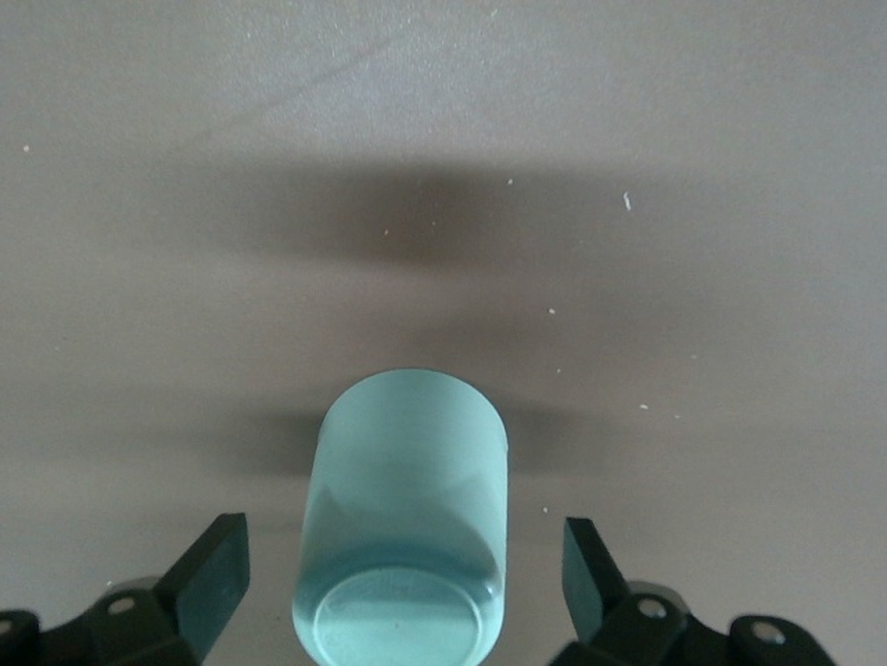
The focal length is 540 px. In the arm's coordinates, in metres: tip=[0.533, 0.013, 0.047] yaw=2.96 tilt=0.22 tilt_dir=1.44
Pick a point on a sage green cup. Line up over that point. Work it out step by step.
Sage green cup: at (406, 534)
Going straight down, the gripper lands at: (411, 530)
Error right in the picture ≈ 0.001 m
Error up in the picture ≈ 0.021 m
Picture right, in the arm's axes = (cos(yaw), sin(yaw)) = (cos(2.96), sin(2.96)) = (-0.984, 0.181)
Picture up, in the arm's axes = (-sin(yaw), cos(yaw)) = (-0.181, -0.984)
Move = error right · picture right + error up · picture up = 0.001 · (-0.984, 0.181) + 0.021 · (-0.181, -0.984) = (-0.005, -0.020) m
New position = tip + move = (0.533, 0.013) + (-0.005, -0.020) = (0.528, -0.007) m
Length of the move = √((-0.005)² + (-0.020)²) = 0.021 m
Lined up already (within 0.02 m)? 0.021 ≥ 0.02, so no
